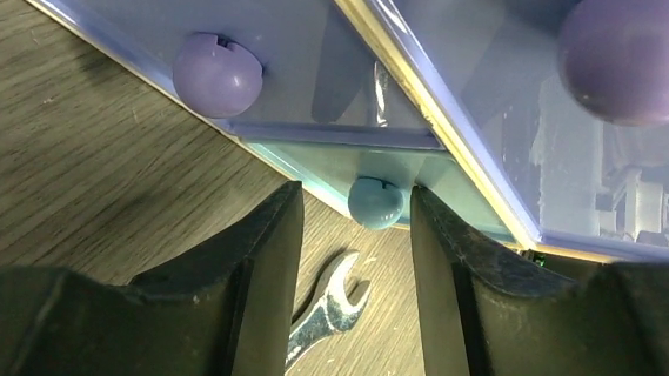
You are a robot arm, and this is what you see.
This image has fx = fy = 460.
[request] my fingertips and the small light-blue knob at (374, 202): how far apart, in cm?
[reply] 0.8 centimetres in a straight line.
